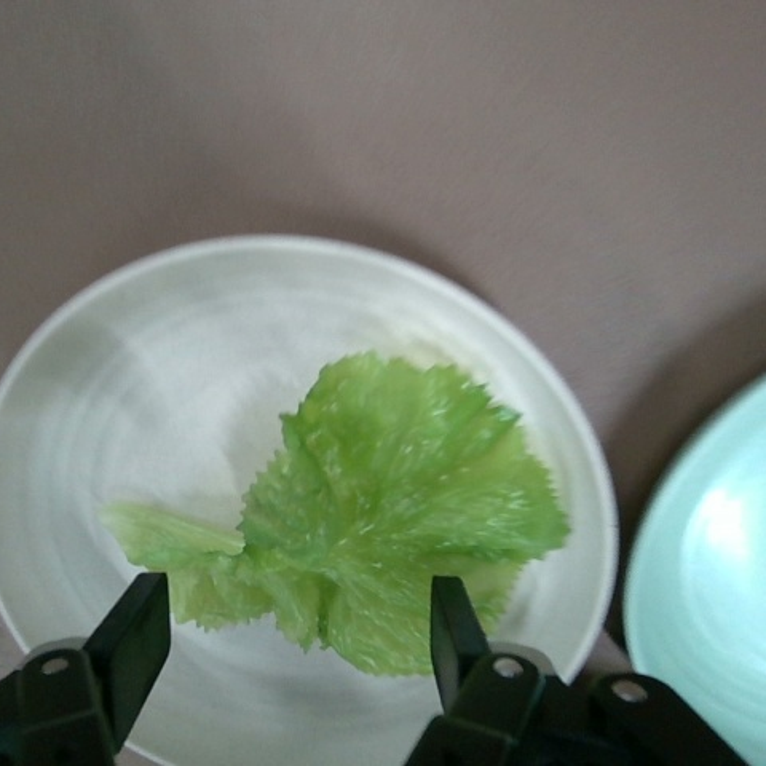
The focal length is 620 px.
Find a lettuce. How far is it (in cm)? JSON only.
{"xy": [380, 501], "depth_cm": 18.8}
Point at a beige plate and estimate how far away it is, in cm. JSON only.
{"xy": [125, 399], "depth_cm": 22.0}
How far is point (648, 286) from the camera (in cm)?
20.7
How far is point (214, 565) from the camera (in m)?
0.214
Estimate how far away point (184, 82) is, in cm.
19.9
